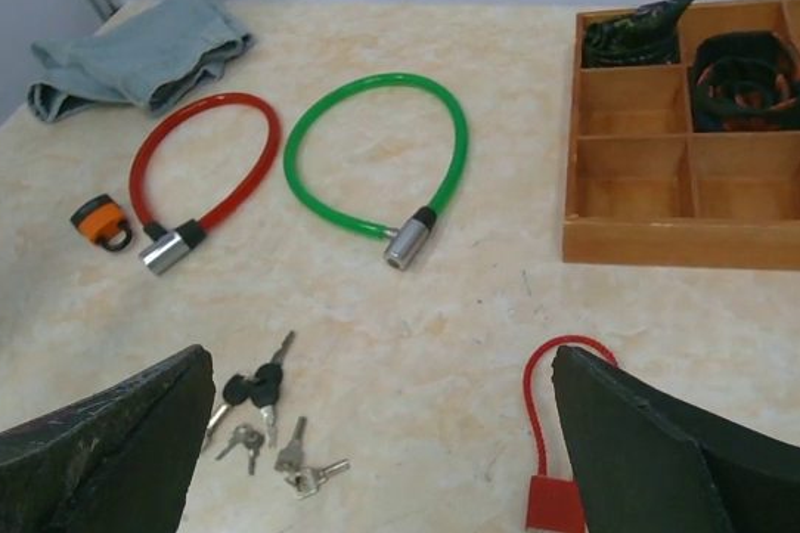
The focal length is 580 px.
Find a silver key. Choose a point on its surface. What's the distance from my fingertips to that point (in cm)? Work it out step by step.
Where the fingertips would meet: pixel (386, 358), depth: about 14.9 cm
Silver key: pixel (307, 480), depth: about 39.2 cm
Forward = object depth - fingertip depth = 39.2 - 14.9 = 24.3 cm
Right of the fingertips: about -6.0 cm
Down from the fingertips: about 11.7 cm
Total distance = sqrt(forward^2 + right^2 + down^2) = sqrt(24.3^2 + (-6.0)^2 + 11.7^2) = 27.6 cm
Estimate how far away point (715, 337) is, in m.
0.389
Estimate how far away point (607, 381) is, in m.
0.114
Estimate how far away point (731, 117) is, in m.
0.418
